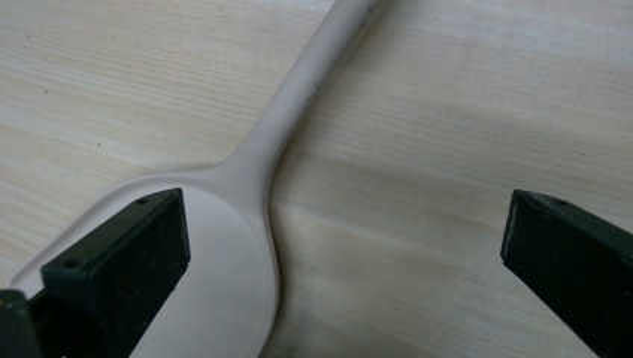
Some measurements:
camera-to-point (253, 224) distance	5.5 inches.
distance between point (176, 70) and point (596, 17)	6.4 inches.
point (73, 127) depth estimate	6.3 inches.
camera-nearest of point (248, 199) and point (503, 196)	Point (503, 196).
